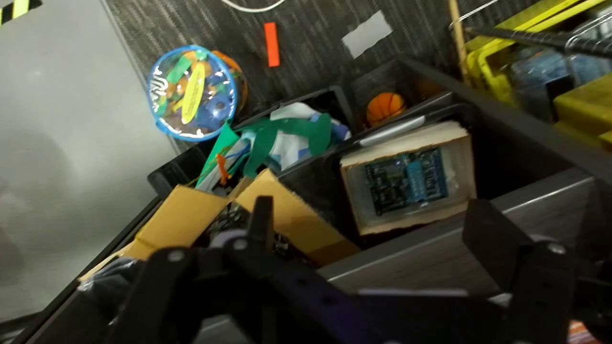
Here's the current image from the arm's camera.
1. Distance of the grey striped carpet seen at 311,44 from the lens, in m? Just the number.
1.344
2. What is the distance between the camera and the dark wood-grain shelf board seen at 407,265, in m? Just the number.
0.381
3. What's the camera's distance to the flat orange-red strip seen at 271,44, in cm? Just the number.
134.0
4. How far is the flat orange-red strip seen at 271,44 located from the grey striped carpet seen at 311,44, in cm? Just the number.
15.2
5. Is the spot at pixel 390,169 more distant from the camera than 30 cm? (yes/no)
Yes
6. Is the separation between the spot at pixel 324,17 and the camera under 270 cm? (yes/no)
Yes
